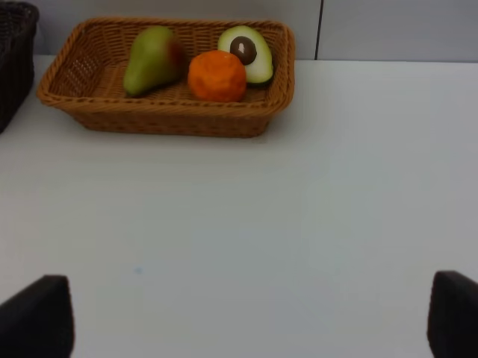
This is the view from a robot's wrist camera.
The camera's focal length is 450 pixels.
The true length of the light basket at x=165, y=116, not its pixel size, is 29.8 cm.
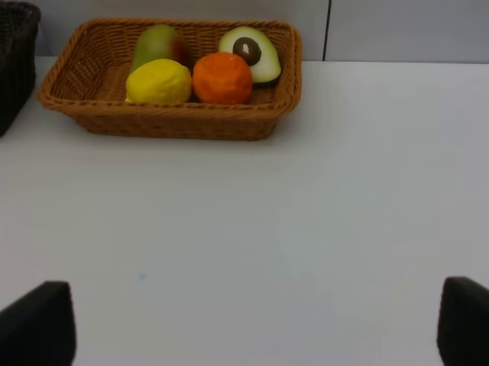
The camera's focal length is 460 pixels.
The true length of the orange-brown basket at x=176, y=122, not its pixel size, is 29.7 cm.
